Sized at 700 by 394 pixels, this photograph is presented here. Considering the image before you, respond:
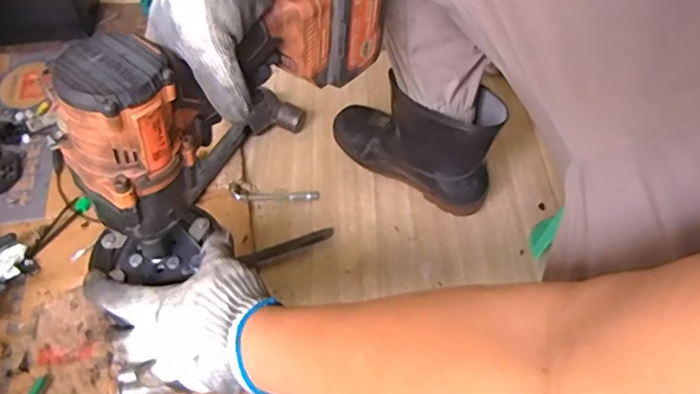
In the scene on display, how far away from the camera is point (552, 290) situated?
0.237 metres

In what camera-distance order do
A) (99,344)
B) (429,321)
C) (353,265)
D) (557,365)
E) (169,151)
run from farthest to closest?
(353,265)
(99,344)
(169,151)
(429,321)
(557,365)

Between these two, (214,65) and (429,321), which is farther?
(214,65)

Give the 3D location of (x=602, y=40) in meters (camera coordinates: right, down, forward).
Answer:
(0.157, -0.097, 0.363)

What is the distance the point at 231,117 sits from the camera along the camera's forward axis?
1.293 ft

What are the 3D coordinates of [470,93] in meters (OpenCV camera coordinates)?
(0.132, -0.115, 0.640)

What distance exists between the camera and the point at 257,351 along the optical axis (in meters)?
0.347

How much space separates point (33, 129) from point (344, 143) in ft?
1.503

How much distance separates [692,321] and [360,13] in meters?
0.367

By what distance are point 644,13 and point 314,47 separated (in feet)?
0.751

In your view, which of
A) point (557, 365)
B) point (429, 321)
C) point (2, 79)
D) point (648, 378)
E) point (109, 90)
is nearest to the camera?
point (648, 378)

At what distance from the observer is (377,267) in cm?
72.8

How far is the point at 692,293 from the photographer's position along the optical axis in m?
0.166

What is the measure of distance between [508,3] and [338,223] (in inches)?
17.03

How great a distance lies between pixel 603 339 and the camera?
0.185 metres

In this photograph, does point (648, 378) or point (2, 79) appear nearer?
point (648, 378)

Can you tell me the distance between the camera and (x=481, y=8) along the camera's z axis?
40.0cm

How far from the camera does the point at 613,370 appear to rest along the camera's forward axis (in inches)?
6.90

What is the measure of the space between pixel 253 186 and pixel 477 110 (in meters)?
0.319

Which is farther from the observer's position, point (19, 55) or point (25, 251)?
point (19, 55)

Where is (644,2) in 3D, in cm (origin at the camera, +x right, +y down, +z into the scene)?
(18.2, -12.1, 36.3)

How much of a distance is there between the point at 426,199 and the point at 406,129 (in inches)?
4.48

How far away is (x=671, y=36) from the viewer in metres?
0.347
